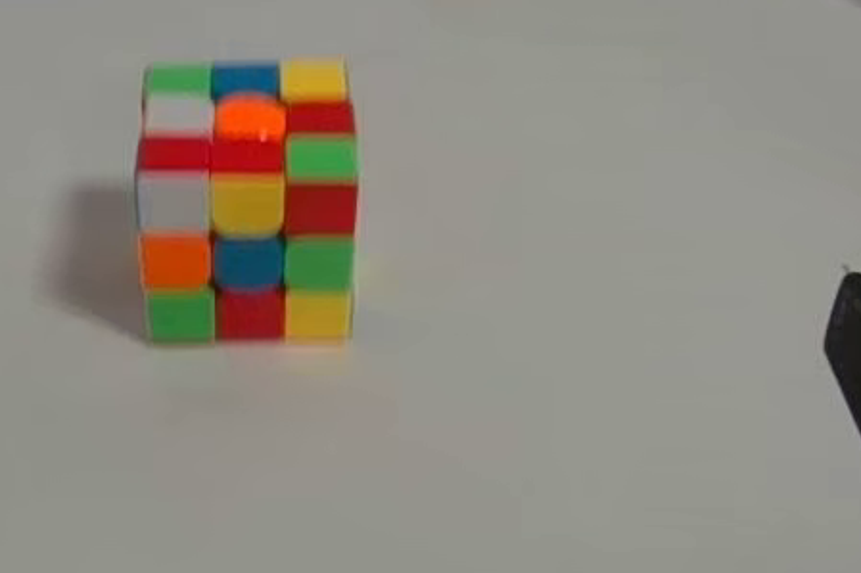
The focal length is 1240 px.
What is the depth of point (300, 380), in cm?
33.0
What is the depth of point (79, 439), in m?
0.313
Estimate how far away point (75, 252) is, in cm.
37.0
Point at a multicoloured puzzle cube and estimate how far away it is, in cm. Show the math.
Pixel: (246, 183)
Endpoints: (245, 64), (249, 340)
Span in the image = sqrt((249 - 245)**2 + (340 - 64)**2) = 276 px
Real span ~ 7.4 cm
Distance = focal length * real span / span in the image = 1240 * 7.4 / 276 = 33.2 cm
